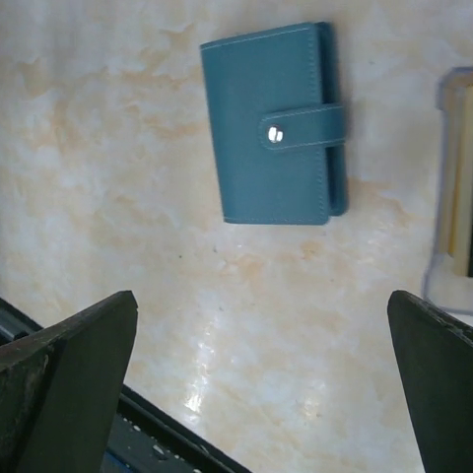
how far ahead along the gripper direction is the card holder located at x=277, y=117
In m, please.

0.115

